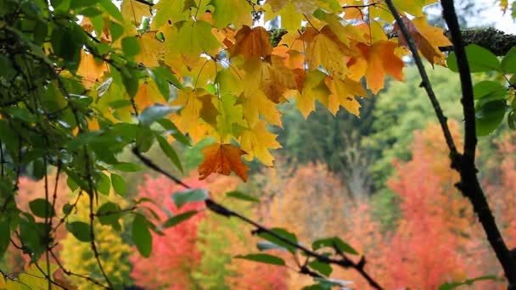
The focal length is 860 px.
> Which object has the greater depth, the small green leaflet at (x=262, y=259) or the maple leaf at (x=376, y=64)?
The maple leaf.
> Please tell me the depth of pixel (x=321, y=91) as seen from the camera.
5.5 ft.
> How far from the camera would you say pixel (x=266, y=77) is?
5.3 ft.
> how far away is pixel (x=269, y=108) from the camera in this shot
5.7 ft.
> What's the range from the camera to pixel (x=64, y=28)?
4.4 ft.
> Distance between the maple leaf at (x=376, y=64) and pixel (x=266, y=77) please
0.7 ft.
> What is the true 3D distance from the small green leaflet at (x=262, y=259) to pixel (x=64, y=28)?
1.9 ft.
